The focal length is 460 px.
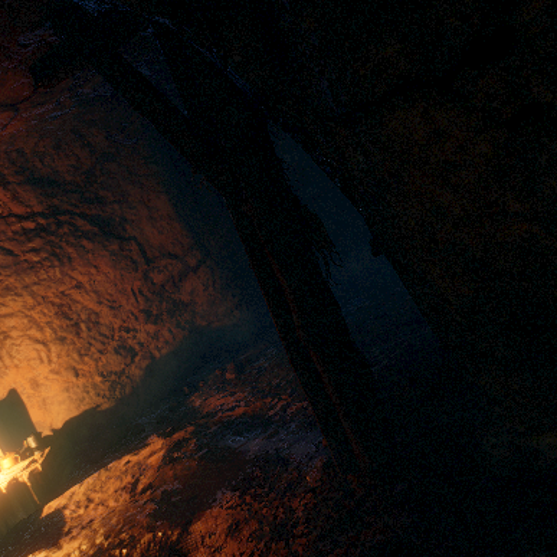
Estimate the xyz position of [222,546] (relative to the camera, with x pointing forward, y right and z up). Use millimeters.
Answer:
(3888, -476, -2212)

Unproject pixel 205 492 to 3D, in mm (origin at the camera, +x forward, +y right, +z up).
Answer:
(4608, -737, -2108)

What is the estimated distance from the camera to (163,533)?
423 cm

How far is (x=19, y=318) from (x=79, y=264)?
1191 mm

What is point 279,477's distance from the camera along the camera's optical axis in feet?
14.7

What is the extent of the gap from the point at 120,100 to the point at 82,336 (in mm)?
3721

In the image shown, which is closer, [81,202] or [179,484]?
[179,484]

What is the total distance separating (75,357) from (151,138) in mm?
3698

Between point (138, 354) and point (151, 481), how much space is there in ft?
10.2

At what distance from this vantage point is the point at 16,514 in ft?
18.7

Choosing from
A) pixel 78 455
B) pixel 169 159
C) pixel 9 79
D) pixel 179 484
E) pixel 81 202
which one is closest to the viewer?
pixel 9 79

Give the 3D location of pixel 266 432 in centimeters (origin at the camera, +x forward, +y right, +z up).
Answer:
(549, -15, -181)

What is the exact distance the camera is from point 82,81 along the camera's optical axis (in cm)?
531

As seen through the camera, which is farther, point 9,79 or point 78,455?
point 78,455

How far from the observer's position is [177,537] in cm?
416

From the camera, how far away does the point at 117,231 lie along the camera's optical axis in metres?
7.64

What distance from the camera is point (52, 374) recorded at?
714cm

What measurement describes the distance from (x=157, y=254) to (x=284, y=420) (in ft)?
12.9

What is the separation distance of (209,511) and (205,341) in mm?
4615

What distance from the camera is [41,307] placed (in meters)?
7.12

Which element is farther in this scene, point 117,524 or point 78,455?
point 78,455

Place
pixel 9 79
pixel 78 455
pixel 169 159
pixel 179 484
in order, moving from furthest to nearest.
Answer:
pixel 169 159 → pixel 78 455 → pixel 179 484 → pixel 9 79

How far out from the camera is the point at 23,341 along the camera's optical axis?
276 inches
